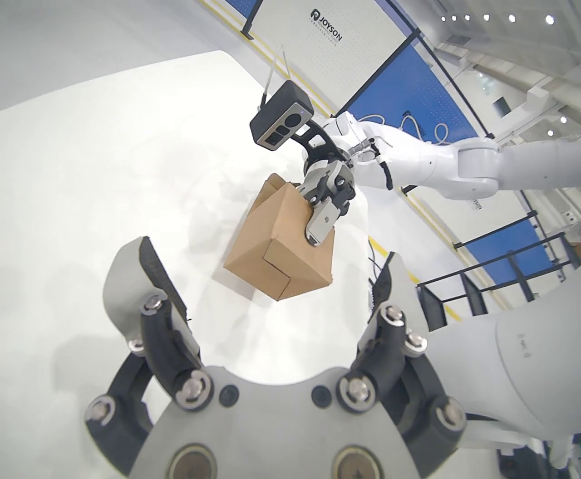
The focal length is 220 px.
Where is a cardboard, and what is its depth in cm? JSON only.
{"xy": [271, 255], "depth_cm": 19.5}
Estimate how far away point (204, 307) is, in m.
0.240
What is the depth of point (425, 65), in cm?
209.8
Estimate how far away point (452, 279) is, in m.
2.386
